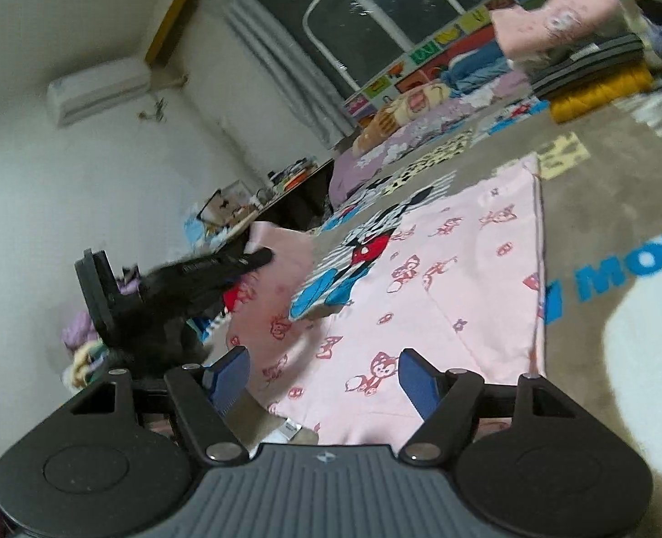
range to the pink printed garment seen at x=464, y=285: 0.24 m
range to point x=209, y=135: 2.34 m
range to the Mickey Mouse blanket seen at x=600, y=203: 0.19 m
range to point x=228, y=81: 2.09 m
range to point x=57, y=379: 1.19 m
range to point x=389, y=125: 1.42 m
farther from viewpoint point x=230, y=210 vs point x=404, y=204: Point x=230, y=210
